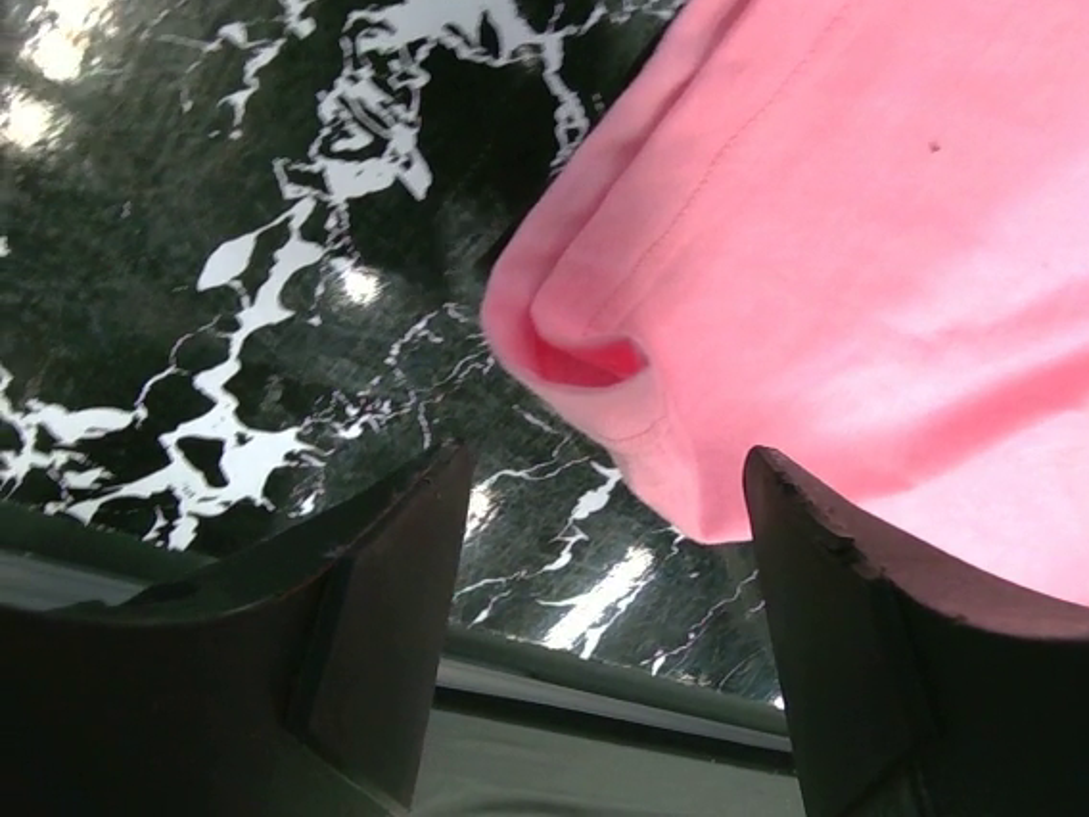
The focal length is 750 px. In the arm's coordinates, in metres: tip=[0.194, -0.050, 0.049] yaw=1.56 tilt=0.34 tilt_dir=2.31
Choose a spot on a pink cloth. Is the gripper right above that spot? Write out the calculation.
Pink cloth: pixel (892, 227)
Going straight down, the gripper lands at: (574, 369)
Offset right in the image ≈ 0.082 m
Offset up in the image ≈ 0.024 m
Image right, in the arm's axes = (cos(yaw), sin(yaw)) = (cos(1.56), sin(1.56)) = (0.011, 1.000)
Image up, in the arm's axes = (-sin(yaw), cos(yaw)) = (-1.000, 0.011)
Move = offset right × image right + offset up × image up = 0.082 × (0.011, 1.000) + 0.024 × (-1.000, 0.011) = (-0.023, 0.082) m
Goal = tip + move = (0.194, -0.050) + (-0.023, 0.082) = (0.171, 0.032) m
Length of the move = √((-0.023)² + 0.082²) = 0.085 m
Lined up (within 0.02 m)? 0.085 ≥ 0.02, so no
